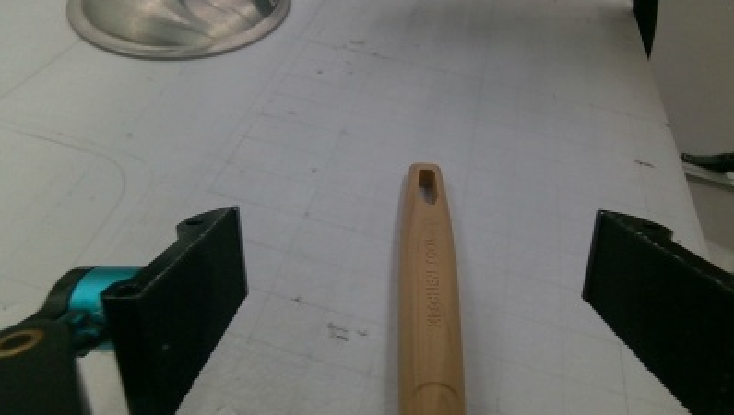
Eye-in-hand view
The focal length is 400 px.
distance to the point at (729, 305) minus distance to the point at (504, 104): -18.8 centimeters
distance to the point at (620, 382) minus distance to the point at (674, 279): 8.2 centimeters
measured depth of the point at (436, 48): 27.8 centimeters
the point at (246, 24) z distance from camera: 27.0 centimeters
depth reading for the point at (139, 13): 26.5 centimeters
